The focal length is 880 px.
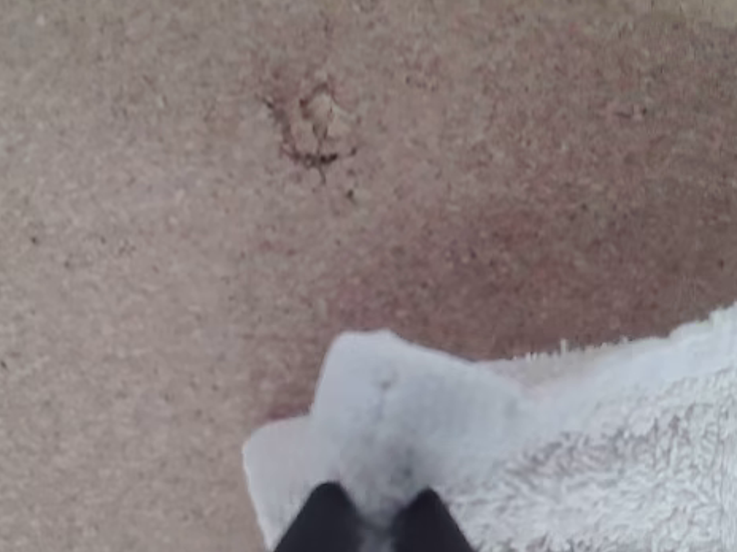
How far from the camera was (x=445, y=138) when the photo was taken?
0.450 ft

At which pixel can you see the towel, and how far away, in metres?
[626, 476], 0.142 metres

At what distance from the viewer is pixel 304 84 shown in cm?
13.6

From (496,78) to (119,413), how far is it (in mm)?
82

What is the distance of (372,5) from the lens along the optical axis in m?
0.13

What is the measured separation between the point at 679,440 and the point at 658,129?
0.178ft

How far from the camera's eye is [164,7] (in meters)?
0.13

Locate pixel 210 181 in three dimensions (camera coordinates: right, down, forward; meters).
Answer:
(-0.025, -0.015, 0.136)

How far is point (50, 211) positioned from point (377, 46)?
5.9 cm

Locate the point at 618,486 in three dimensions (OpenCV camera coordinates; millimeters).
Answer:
(43, 36, 141)

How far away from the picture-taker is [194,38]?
133 millimetres

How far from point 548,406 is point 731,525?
4.8cm

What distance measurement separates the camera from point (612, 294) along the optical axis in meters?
0.14

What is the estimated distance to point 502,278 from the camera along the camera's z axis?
141mm

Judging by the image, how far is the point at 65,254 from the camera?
0.14 m
